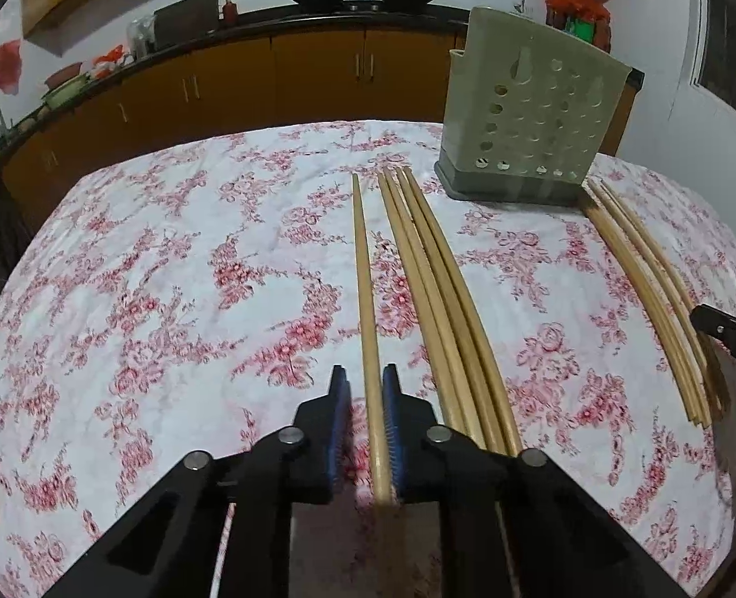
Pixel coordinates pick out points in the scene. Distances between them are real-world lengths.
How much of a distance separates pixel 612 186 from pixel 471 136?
9.62 inches

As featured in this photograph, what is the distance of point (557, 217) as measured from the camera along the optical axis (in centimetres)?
21.4

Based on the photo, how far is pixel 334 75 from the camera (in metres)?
1.04

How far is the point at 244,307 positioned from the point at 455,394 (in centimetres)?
11.2

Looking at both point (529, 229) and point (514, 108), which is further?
point (529, 229)

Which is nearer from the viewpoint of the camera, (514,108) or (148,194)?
(514,108)

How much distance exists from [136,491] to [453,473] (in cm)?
13.2

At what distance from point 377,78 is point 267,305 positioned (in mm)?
1302

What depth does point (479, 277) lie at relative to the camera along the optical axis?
0.17 metres

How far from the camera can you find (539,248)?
0.19 metres

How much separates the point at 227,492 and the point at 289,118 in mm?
1431

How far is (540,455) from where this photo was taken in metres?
0.07

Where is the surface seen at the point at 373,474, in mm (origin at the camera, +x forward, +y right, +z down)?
(106, 2, 67)

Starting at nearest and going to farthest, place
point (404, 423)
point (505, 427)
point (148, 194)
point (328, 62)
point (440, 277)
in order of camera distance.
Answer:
point (404, 423), point (505, 427), point (440, 277), point (148, 194), point (328, 62)

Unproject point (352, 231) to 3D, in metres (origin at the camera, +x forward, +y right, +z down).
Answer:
(0.190, -0.009, -0.042)

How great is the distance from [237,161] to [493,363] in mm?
270

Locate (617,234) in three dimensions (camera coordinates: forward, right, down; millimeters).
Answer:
(199, 214, -55)

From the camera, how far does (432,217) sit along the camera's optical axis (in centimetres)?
19.7

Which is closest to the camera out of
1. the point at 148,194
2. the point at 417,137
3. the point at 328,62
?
the point at 148,194

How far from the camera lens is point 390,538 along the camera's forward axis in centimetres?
9.0

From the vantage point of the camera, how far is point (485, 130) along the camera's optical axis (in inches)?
6.93

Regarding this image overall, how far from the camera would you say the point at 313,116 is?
3.890 ft

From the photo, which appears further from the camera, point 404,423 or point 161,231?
point 161,231
